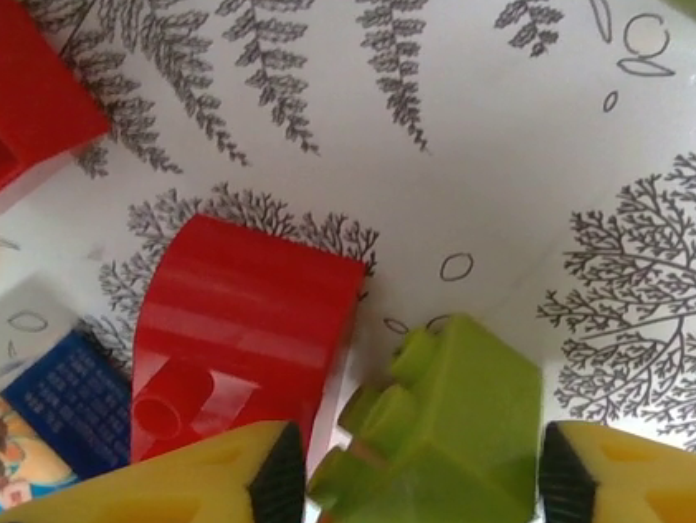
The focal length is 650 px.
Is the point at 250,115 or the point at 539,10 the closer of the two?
the point at 539,10

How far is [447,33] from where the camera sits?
0.292ft

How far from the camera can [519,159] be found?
9.4 cm

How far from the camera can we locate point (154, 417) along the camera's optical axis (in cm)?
11.0

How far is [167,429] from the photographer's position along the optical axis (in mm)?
109

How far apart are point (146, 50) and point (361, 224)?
0.044m

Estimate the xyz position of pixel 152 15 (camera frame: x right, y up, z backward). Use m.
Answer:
(-0.030, 0.038, -0.101)

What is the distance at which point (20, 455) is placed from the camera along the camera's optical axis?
0.117 metres

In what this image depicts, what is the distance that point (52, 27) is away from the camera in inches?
4.22

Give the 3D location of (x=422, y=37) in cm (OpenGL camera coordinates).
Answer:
(1.1, 3.2, -9.0)

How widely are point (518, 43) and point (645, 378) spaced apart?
5.9 cm

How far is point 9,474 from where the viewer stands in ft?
0.389

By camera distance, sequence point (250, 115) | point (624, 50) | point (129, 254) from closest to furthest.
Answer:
1. point (624, 50)
2. point (250, 115)
3. point (129, 254)

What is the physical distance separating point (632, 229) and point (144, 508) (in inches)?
2.95

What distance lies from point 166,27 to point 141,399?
0.192 feet

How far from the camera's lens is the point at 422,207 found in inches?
4.03

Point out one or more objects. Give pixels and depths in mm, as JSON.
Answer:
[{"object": "red lego", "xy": [248, 321], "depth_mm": 105}, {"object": "tilted lime green lego", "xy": [438, 454], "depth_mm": 86}]

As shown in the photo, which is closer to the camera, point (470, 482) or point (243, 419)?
point (470, 482)
